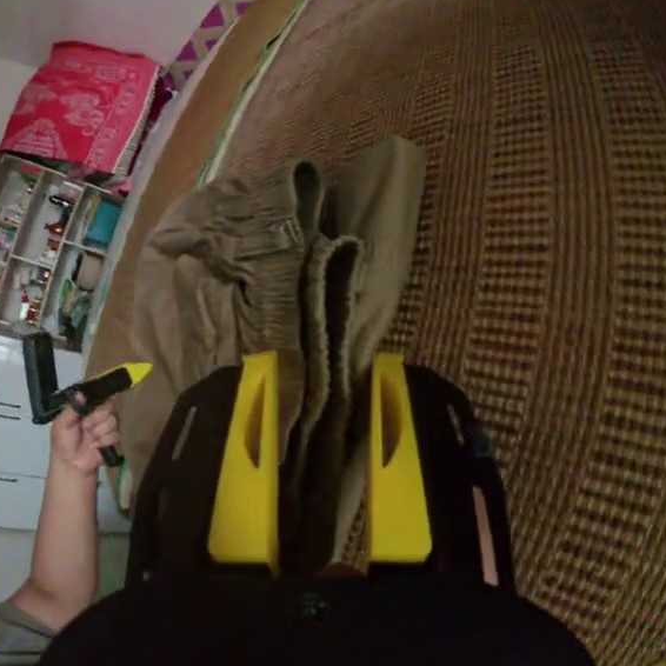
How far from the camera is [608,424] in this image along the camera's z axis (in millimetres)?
111

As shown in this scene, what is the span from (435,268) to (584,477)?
0.137 m

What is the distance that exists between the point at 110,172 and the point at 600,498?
2745 millimetres

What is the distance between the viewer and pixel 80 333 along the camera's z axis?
2062 mm

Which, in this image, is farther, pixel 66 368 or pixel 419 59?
pixel 66 368

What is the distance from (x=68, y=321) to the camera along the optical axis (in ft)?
6.973

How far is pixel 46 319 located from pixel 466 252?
3.140 meters

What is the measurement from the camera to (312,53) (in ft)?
1.400

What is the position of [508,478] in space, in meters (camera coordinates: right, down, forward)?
(0.082, 0.066, 0.133)

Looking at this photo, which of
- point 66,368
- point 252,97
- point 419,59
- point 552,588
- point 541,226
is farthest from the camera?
point 66,368

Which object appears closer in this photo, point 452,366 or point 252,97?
point 452,366

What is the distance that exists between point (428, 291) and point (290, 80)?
47.4 cm

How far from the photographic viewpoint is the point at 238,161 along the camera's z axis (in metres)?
0.485

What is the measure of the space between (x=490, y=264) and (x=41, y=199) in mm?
3134

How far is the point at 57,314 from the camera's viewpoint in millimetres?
2223

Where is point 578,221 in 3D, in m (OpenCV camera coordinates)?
(0.124, -0.058, 0.138)

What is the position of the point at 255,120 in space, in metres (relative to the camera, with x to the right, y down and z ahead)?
(-0.126, -0.357, 0.491)

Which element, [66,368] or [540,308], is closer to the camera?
[540,308]

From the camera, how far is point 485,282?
0.169 m

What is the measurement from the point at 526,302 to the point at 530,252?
1.09 inches

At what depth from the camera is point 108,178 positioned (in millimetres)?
1978

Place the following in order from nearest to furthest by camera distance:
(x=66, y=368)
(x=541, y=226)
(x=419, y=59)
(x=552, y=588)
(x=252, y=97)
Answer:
(x=552, y=588) < (x=541, y=226) < (x=419, y=59) < (x=252, y=97) < (x=66, y=368)

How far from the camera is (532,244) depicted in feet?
0.506
